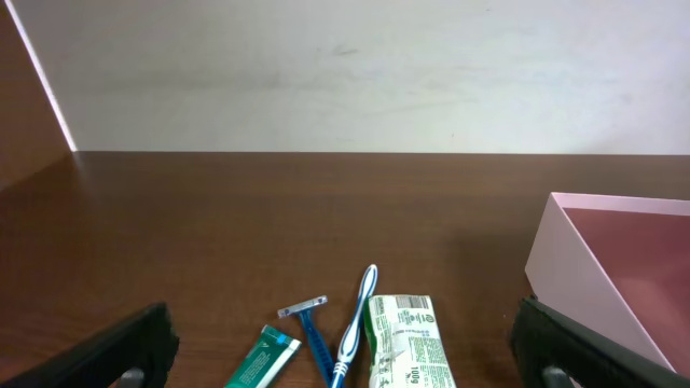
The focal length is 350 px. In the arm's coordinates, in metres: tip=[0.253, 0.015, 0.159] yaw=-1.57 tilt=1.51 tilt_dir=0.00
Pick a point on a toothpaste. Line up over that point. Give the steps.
Toothpaste: pixel (264, 361)
Going straight down, the gripper lands: below the image
Error right in the image ~ -0.063 m
Error up in the image ~ 0.100 m
Image right, in the arm's axes = (cos(yaw), sin(yaw)) = (cos(-1.57), sin(-1.57)) = (0.001, -1.000)
Image up, in the arm's axes = (-sin(yaw), cos(yaw)) = (1.000, 0.001)
Move = error right * image right + error up * image up = -0.063 * (0.001, -1.000) + 0.100 * (1.000, 0.001) = (0.100, 0.063) m
Goal = tip + move = (0.253, 0.015) + (0.100, 0.063) = (0.353, 0.078) m
Distance to move = sqrt(0.100**2 + 0.063**2) = 0.118 m
Lined up to begin with (within 0.02 m)? 0.118 >= 0.02, so no
